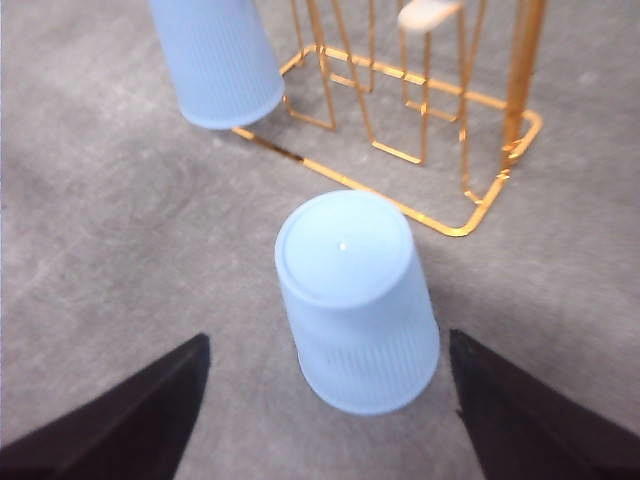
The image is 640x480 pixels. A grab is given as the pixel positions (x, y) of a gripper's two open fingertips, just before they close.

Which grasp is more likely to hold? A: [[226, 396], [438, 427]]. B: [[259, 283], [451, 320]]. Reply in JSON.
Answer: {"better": "B", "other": "misses"}

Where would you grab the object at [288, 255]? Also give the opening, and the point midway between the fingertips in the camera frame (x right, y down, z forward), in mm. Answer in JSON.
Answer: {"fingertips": [[269, 316], [445, 276]], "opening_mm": 79, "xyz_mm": [12, 25, 197]}

